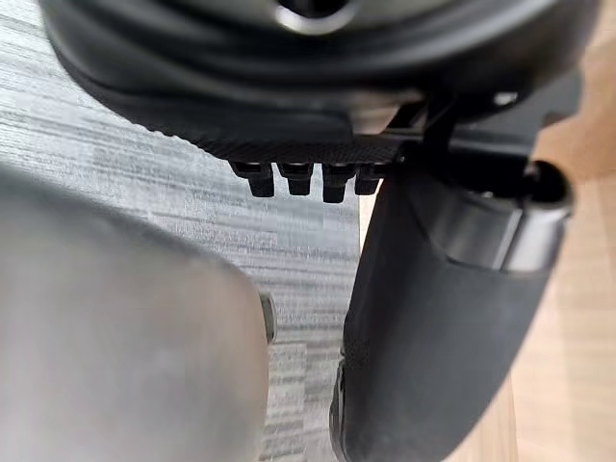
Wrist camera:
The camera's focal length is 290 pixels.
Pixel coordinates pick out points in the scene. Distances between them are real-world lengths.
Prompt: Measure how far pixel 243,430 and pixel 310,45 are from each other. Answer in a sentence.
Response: The distance is about 13.0 centimeters.

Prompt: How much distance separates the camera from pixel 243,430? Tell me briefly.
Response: Around 11.5 centimeters.

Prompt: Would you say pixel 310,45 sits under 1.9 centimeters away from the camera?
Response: No

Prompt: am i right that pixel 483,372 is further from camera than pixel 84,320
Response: No

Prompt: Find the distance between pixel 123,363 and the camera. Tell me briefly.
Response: Estimated at 8.2 centimeters.

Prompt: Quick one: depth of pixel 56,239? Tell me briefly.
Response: About 7.4 centimeters.

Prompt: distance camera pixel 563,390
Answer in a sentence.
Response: The camera is 52.4 centimeters from pixel 563,390.

